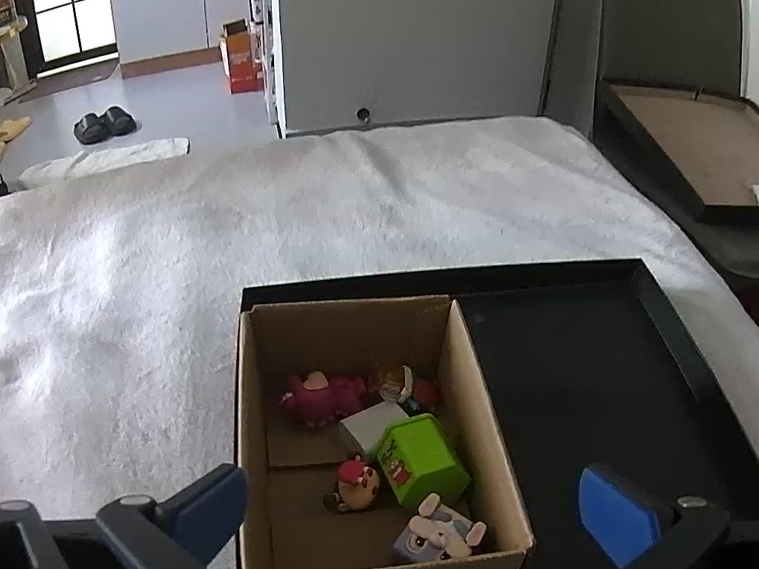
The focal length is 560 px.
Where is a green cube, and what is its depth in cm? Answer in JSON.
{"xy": [421, 460], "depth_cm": 34.7}
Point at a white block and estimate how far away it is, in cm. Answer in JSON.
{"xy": [369, 427], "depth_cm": 39.3}
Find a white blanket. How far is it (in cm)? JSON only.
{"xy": [86, 289], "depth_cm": 54.9}
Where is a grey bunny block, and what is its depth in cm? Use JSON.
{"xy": [440, 535], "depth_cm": 31.9}
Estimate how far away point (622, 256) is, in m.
0.620
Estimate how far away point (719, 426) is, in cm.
43.5
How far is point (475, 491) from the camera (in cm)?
36.0
